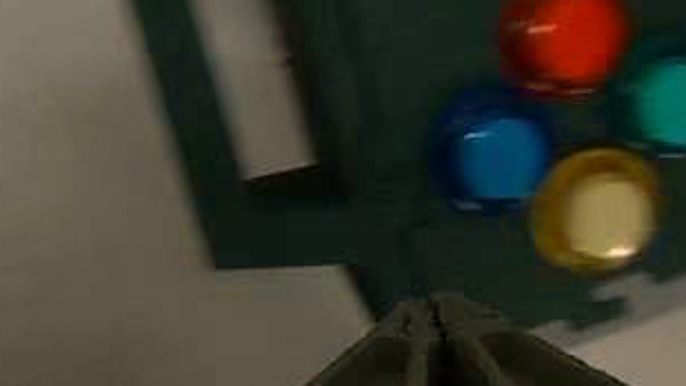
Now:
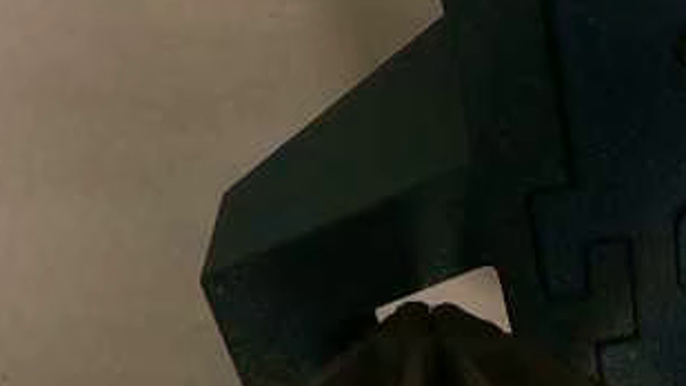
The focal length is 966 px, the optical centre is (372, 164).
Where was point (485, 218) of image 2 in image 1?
out of view
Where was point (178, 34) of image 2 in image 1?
out of view
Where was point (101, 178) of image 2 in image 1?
out of view
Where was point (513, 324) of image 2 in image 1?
on the gripper
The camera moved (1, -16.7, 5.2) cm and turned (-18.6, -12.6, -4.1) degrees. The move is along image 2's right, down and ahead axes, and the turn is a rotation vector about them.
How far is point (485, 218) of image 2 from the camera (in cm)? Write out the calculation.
Match in image 1: out of view, so can't triangulate
Estimated depth ≈ 10.8 cm
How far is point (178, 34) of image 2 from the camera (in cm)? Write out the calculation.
Match in image 1: out of view, so can't triangulate
Estimated depth ≈ 19.7 cm
